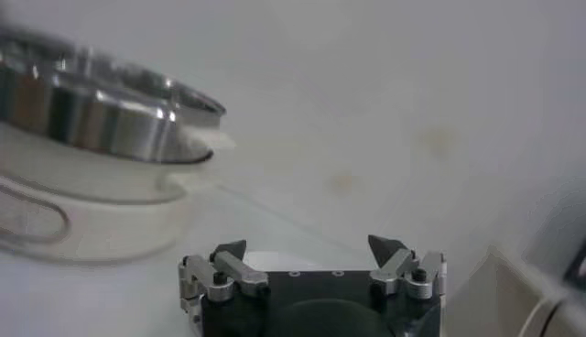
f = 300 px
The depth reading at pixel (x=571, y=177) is 57.3 centimeters.
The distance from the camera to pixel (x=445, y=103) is 61.0 centimeters.
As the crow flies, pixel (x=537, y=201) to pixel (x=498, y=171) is 9.4 centimeters.
